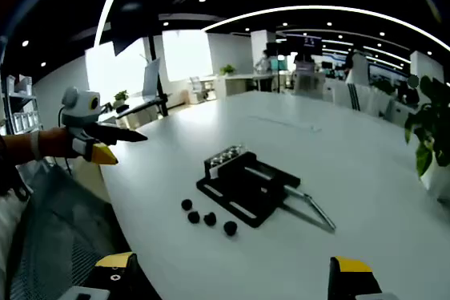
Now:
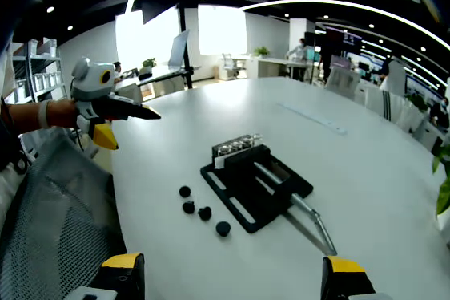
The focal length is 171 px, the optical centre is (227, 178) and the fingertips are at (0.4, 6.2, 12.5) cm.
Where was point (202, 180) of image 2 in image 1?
[200, 192]
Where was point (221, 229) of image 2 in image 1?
[228, 229]
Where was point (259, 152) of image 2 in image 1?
[246, 158]
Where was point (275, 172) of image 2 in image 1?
[265, 172]
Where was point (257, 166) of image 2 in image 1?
[247, 170]
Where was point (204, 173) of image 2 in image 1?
[200, 186]
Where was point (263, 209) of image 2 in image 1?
[261, 206]
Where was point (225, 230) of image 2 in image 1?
[232, 229]
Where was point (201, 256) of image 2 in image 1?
[215, 256]
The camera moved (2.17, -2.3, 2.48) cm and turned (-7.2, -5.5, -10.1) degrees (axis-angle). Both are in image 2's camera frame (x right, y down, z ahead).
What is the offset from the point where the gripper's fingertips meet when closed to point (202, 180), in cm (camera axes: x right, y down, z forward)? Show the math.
Same point in image 1: (200, 192)
Lens distortion: small
Corrected for the turn = (200, 192) rotated by (7.2, 5.5, 10.1) degrees = (216, 167)
Disparity in x = 216 - 202 = 14 px
Pixels from centre = 216 - 227 = -11 px
Depth = (focal length * move right - pixels from centre * move ahead) / disparity = (171 * 2.17 - (-11) * 2.48) / 14 = (371.07 - (-27.28)) / 14 = 398.35 / 14 = 28.5 cm
Right of the camera = (x - centre x) * depth / focal length = (202 - 227) * 28.5 / 171 = -4.2 cm
Down from the camera = (y - centre y) * depth / focal length = (180 - 178) * 28.5 / 171 = 0.3 cm
Offset = (right, down, depth) - fingertips = (-4.2, 0.3, 28.5) - (0.4, 6.2, 12.5) = (-4.6, -5.9, 16.0) cm
Between the fingers? no
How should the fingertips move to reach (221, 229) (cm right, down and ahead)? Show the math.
Same point in image 1: (228, 229)
Lens distortion: small
Corrected for the turn = (228, 229) rotated by (7.2, 5.5, 10.1) degrees = (237, 207)
Disparity in y = 207 - 229 = -22 px
Pixels from centre = 207 - 178 = 29 px
Depth = (focal length * move down - pixels from centre * move ahead) / disparity = (171 * (-2.3) - 29 * 2.48) / (-22) = (-393.3 - 71.92) / (-22) = -465.22 / (-22) = 21.1 cm
Right of the camera ≈ -0.8 cm
Down from the camera ≈ 6.6 cm
Offset = (right, down, depth) - fingertips = (-0.8, 6.6, 21.1) - (0.4, 6.2, 12.5) = (-1.2, 0.4, 8.6) cm
Between the fingers? no
